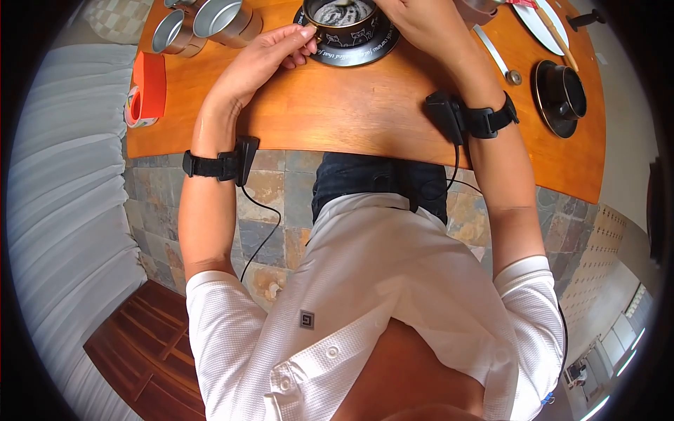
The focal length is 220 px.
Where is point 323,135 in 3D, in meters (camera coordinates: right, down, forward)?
(-0.019, -0.104, 0.276)

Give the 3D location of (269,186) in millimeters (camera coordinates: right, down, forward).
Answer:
(-372, -139, 1132)

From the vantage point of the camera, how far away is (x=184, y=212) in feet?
0.710

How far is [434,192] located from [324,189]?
10.60 inches

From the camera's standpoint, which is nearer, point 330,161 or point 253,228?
point 330,161

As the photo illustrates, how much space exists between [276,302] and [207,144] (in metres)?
0.202

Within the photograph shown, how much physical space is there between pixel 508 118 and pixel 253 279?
1551mm

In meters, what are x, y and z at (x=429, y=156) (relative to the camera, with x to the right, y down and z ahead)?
(0.127, -0.077, 0.269)

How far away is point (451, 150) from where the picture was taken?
25.9cm

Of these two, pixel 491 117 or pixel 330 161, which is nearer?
pixel 491 117

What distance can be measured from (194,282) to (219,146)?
16.8 centimetres

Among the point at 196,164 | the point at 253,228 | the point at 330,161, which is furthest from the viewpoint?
the point at 253,228

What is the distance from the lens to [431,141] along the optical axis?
262 millimetres

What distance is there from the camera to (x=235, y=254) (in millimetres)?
1325

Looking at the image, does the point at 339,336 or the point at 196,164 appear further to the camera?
the point at 196,164

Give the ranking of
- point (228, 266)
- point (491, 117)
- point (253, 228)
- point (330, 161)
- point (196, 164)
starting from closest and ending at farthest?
point (491, 117), point (196, 164), point (228, 266), point (330, 161), point (253, 228)

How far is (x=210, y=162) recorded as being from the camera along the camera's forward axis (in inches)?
8.08

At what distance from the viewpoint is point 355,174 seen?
470 millimetres

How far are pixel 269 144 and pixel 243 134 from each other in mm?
47

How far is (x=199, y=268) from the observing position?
9.00 inches

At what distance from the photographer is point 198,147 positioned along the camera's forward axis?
194 mm

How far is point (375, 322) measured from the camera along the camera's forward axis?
6.92 inches

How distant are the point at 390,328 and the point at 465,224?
113.7 centimetres
